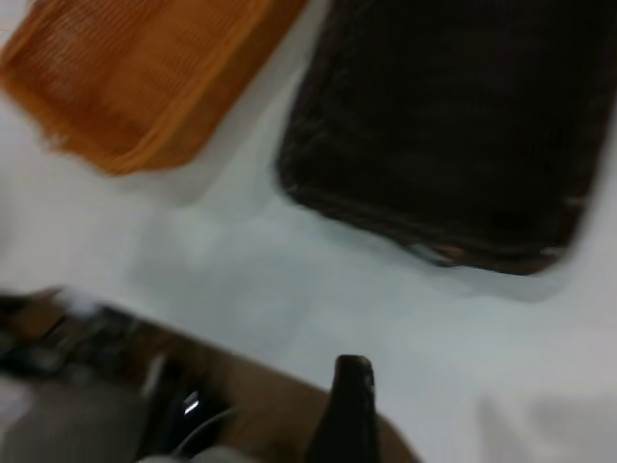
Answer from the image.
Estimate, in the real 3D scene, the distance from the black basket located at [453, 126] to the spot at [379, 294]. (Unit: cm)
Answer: That's roughly 14.9 centimetres.
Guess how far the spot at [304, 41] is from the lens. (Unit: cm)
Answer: About 54.2 centimetres.
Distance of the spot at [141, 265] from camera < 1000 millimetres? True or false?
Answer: True.
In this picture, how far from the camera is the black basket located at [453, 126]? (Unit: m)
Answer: The depth is 0.476 metres.
